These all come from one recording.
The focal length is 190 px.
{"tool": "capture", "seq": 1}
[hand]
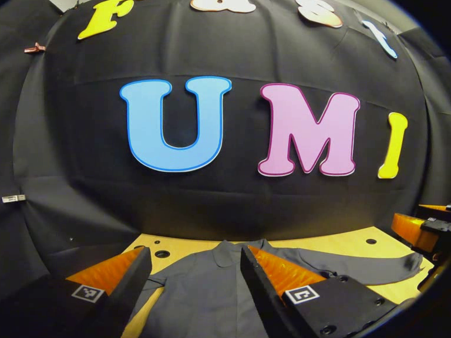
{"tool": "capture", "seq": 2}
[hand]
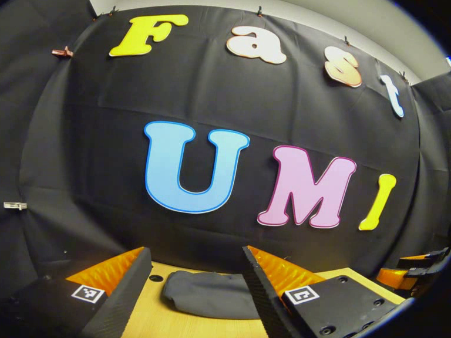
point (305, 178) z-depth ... 23 inches
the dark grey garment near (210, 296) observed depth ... 19 inches
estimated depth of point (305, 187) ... 23 inches
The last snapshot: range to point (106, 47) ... 21 inches
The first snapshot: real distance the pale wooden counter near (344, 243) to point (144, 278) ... 30 inches
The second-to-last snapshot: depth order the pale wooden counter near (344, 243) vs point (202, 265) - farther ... the pale wooden counter near (344, 243)
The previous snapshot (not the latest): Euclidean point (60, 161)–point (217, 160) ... 23 inches
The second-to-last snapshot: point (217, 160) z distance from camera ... 21 inches
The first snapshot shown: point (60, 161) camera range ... 20 inches
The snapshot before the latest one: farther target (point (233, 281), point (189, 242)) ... point (189, 242)
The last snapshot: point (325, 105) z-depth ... 24 inches
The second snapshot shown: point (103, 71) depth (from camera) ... 21 inches
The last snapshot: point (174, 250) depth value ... 25 inches
